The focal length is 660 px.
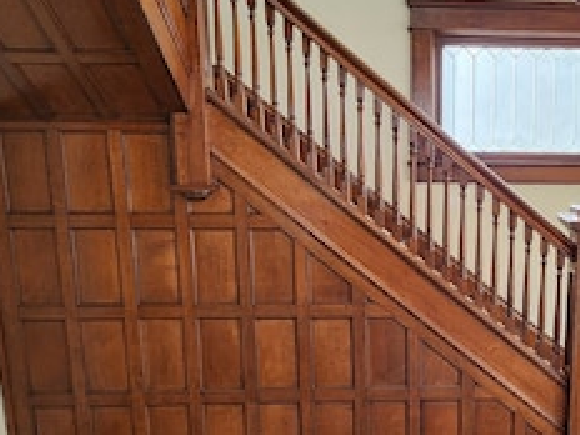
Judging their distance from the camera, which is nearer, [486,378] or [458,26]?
[486,378]

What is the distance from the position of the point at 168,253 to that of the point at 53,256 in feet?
1.52

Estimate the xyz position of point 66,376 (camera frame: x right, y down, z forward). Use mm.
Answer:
(-915, 694, 3107)

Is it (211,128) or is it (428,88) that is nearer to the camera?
(211,128)

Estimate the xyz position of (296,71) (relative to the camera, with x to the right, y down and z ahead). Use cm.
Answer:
(7, -73, 351)

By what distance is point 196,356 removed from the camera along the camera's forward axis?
9.84 ft

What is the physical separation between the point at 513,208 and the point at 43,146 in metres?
1.91

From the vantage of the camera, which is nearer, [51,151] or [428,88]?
[51,151]

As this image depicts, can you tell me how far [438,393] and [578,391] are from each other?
0.62 m

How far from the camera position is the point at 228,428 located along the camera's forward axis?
3.03 m

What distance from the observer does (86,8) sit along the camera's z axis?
2380 millimetres

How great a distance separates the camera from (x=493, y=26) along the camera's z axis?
3462 mm

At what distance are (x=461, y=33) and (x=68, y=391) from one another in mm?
2585

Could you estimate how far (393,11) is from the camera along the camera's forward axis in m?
3.58

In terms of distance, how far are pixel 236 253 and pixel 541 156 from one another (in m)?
1.81

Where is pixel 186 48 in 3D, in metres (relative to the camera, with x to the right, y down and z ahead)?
(-0.35, -0.62, 2.72)

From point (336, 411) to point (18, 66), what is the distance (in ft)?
5.92

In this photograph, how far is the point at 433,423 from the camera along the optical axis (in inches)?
113

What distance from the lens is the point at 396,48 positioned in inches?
142

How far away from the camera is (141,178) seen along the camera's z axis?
294cm

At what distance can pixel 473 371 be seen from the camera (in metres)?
2.79
